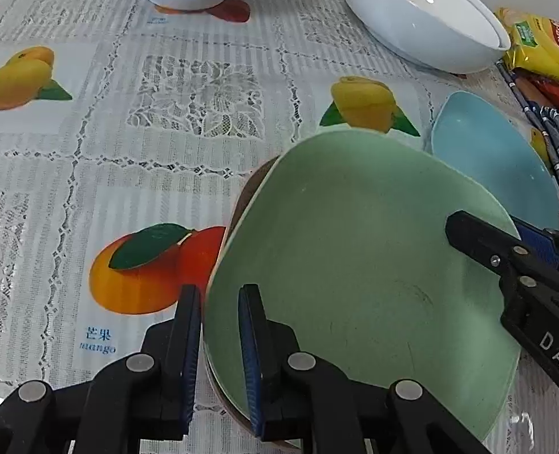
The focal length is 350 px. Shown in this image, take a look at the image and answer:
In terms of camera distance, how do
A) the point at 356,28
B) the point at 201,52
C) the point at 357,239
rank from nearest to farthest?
the point at 357,239, the point at 201,52, the point at 356,28

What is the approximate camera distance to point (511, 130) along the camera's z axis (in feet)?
0.825

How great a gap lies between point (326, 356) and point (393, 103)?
0.189 meters

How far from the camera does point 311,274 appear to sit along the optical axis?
15.0 centimetres

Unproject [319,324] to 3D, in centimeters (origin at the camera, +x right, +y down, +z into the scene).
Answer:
(1.8, 4.1, 14.5)

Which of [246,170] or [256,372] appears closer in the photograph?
[256,372]

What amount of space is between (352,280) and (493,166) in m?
0.196

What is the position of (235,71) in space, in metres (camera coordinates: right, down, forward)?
(-0.028, -0.106, 0.222)

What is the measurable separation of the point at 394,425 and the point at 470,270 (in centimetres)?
11.6

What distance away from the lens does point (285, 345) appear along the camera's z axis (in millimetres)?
89

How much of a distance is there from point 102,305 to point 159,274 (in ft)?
0.102

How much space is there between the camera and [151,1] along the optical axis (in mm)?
240

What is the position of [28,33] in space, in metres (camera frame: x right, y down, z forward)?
(-0.192, -0.154, 0.193)

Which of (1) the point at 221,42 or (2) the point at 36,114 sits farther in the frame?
(1) the point at 221,42

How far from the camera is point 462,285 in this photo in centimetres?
15.6

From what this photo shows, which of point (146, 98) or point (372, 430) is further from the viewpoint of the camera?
point (146, 98)

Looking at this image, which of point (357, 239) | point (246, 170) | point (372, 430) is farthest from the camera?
point (246, 170)

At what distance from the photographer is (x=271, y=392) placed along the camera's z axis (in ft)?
0.240

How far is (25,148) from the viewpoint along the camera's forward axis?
15.8cm

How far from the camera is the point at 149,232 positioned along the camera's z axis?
16.2 cm

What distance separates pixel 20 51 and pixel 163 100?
0.130 meters

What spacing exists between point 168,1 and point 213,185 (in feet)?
0.588

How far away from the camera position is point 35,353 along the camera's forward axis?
12.2 centimetres
